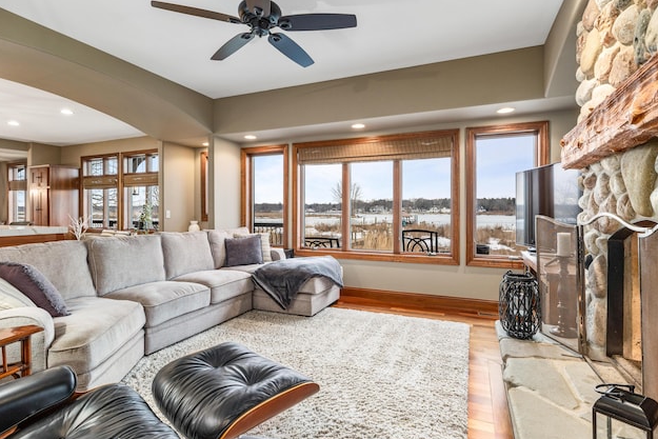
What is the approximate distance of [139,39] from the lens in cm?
329

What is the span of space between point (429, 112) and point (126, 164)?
6296 mm

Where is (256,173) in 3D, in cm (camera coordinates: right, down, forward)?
(-124, -79, 572)

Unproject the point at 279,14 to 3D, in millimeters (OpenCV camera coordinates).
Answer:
(-356, -1476, 2419)

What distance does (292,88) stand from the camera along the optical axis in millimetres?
4508

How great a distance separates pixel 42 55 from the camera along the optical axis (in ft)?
10.1

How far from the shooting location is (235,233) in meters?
4.76

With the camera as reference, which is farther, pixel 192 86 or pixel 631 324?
pixel 192 86

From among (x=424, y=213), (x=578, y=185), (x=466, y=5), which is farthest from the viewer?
(x=424, y=213)

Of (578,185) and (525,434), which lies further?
(578,185)

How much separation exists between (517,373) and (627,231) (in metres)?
0.88

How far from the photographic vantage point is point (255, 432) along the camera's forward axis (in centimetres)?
178

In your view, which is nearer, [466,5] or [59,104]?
[466,5]

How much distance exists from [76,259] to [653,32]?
12.4 feet

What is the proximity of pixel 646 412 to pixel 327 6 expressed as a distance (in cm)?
310

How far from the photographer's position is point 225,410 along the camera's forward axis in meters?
1.33

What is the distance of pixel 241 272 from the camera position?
3893mm

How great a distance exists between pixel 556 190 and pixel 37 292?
3.89m

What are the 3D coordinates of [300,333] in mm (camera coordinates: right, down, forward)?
(-271, 1085, 3197)

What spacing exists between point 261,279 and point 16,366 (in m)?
2.28

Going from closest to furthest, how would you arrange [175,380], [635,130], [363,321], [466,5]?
[635,130] < [175,380] < [466,5] < [363,321]

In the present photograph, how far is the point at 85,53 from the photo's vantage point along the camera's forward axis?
335cm

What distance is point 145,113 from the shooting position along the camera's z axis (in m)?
4.45
